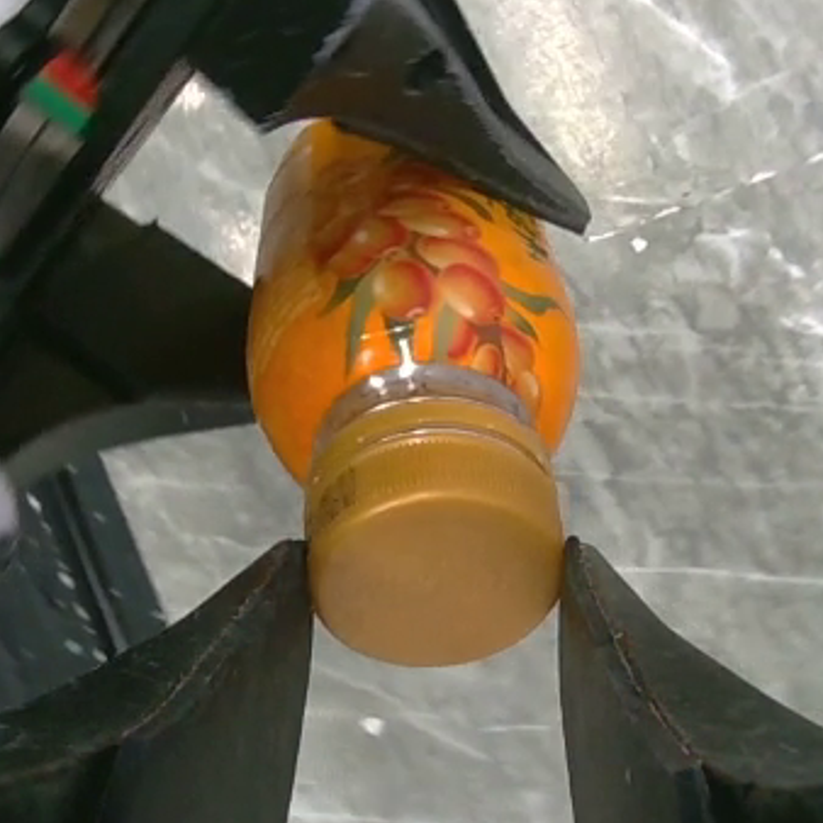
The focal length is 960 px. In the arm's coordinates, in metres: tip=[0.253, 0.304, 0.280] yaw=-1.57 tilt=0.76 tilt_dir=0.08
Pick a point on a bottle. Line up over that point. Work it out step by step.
Bottle: at (412, 337)
Going straight down, the gripper lands at: (432, 566)
Gap right in the picture ~ -0.004 m
Gap up in the picture ~ 0.036 m
Picture right, in the arm's axes = (cos(yaw), sin(yaw)) = (cos(-1.57), sin(-1.57)) = (0.001, -1.000)
Picture up, in the arm's axes = (-sin(yaw), cos(yaw)) = (1.000, 0.001)
Move = gap right * picture right + gap up * picture up = -0.004 * (0.001, -1.000) + 0.036 * (1.000, 0.001) = (0.036, 0.004) m
Goal = tip + move = (0.253, 0.304) + (0.036, 0.004) = (0.289, 0.308) m
Distance to move = sqrt(0.036**2 + 0.004**2) = 0.036 m
Already lined up (within 0.02 m)? 0.036 >= 0.02, so no
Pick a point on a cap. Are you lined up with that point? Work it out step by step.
Cap: at (434, 514)
Going straight down, the gripper lands at: (432, 566)
Gap right in the picture ~ 0.001 m
Gap up in the picture ~ 0.011 m
Picture right, in the arm's axes = (cos(yaw), sin(yaw)) = (cos(-1.57), sin(-1.57)) = (0.001, -1.000)
Picture up, in the arm's axes = (-sin(yaw), cos(yaw)) = (1.000, 0.001)
Move = gap right * picture right + gap up * picture up = 0.001 * (0.001, -1.000) + 0.011 * (1.000, 0.001) = (0.011, -0.001) m
Goal = tip + move = (0.253, 0.304) + (0.011, -0.001) = (0.264, 0.303) m
Distance to move = sqrt(0.011**2 + (-0.001)**2) = 0.011 m
Lined up (within 0.02 m)? 0.011 < 0.02, so yes
